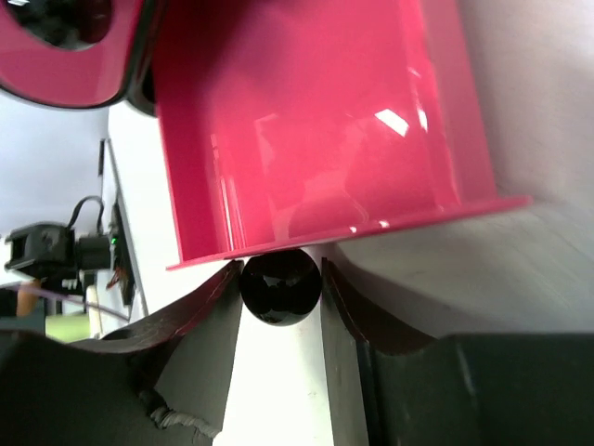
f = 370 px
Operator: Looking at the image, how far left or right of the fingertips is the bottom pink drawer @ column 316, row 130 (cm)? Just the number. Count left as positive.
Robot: -1.4
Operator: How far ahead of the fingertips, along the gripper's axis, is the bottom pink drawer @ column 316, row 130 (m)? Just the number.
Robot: 0.037
